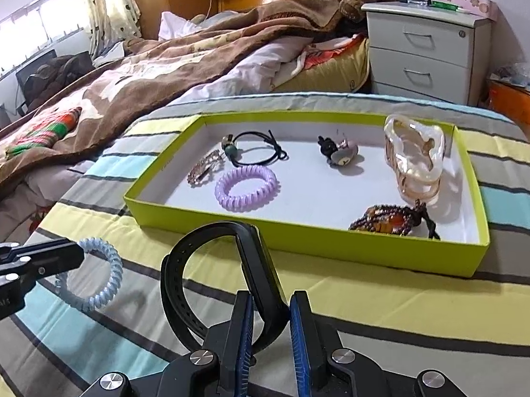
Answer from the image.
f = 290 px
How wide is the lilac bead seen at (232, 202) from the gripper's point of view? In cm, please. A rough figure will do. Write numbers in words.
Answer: five centimetres
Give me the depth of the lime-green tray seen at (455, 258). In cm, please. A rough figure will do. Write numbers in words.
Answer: fifteen centimetres
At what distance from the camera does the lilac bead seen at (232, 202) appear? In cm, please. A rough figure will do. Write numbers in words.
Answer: twenty-four centimetres
